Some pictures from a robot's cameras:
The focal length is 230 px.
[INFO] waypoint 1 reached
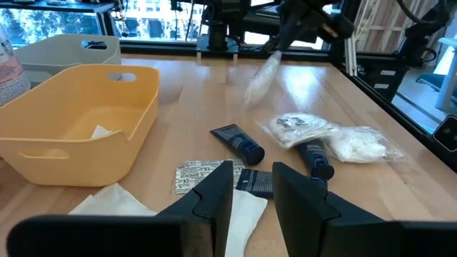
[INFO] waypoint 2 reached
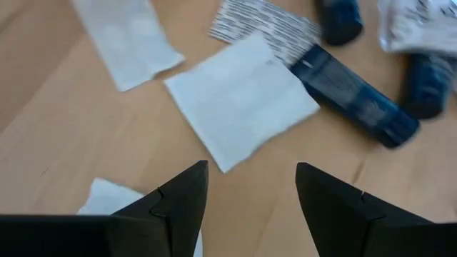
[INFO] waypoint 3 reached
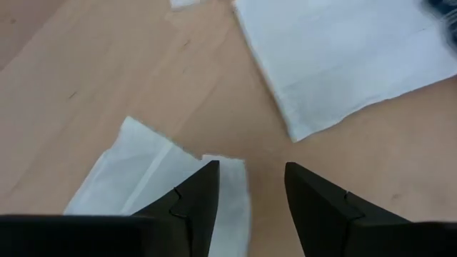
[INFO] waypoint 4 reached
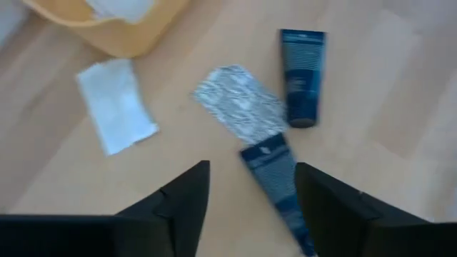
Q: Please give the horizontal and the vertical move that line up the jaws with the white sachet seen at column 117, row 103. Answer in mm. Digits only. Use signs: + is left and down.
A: [120, -4]
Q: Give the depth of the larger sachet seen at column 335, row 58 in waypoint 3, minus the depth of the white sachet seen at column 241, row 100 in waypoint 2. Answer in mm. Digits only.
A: -58
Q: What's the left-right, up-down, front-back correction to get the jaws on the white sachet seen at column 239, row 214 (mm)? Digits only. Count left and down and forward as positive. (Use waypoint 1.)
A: [1, 112, 104]
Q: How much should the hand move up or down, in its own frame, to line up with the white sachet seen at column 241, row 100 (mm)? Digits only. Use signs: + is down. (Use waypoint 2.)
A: -17
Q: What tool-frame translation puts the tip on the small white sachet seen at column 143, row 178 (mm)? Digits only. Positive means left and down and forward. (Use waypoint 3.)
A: [54, 6, 3]
